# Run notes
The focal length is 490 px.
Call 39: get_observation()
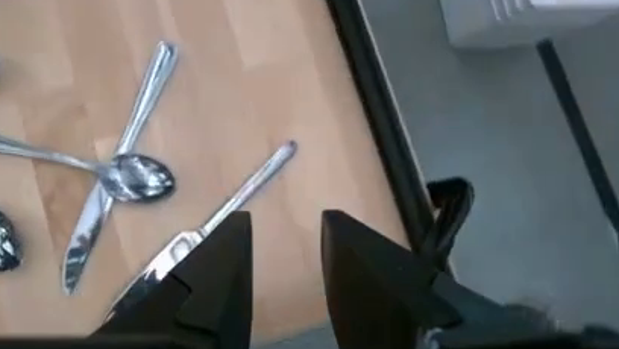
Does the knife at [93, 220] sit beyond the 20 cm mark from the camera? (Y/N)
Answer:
Y
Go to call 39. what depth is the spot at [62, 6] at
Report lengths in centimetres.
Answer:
37.7
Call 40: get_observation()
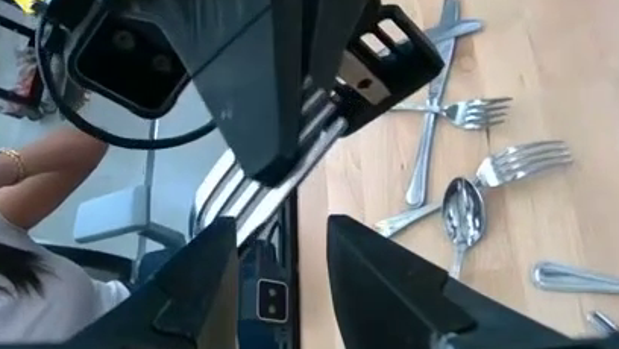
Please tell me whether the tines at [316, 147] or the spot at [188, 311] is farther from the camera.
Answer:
tines at [316, 147]
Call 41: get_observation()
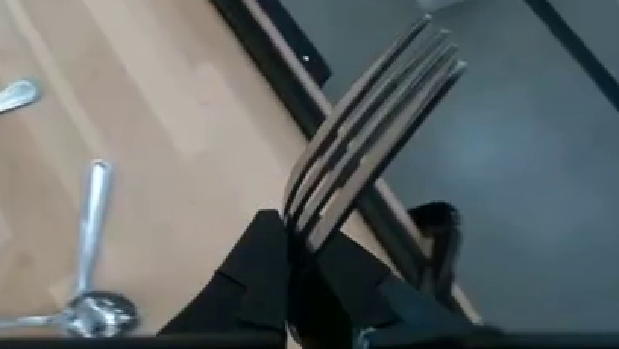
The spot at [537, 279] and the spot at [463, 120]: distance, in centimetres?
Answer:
48.1
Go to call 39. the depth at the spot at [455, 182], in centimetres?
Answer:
47.1
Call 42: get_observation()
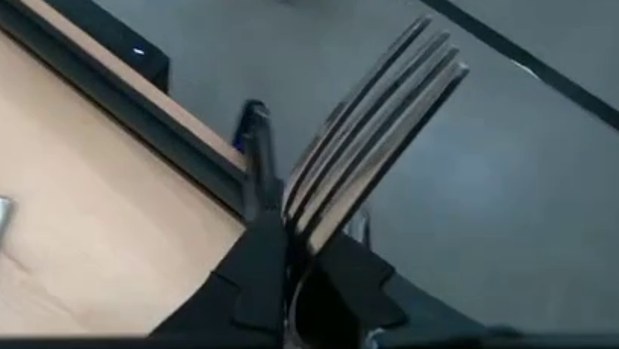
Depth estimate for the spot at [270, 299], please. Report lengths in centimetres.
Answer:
6.8
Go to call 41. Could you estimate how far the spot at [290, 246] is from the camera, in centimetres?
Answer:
8.9
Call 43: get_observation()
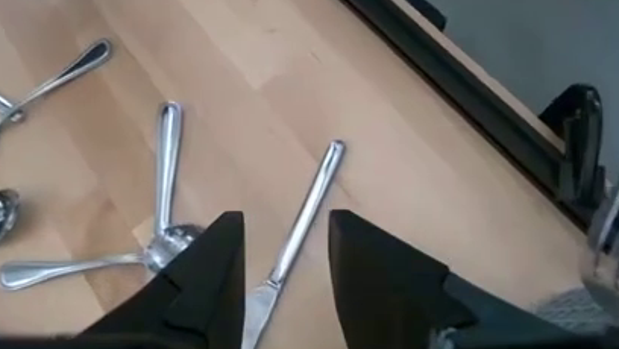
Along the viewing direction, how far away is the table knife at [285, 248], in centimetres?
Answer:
34.9
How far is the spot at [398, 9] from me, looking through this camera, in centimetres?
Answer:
38.0
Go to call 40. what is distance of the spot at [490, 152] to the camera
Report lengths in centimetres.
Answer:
46.9
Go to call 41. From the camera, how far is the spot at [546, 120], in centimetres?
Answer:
159.3
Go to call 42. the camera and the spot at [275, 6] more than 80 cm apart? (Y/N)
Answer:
Y
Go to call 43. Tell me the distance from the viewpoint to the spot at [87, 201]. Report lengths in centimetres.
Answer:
36.7
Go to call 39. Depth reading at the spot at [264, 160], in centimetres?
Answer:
42.6
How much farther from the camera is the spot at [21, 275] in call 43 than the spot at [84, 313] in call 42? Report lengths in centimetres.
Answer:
9.4
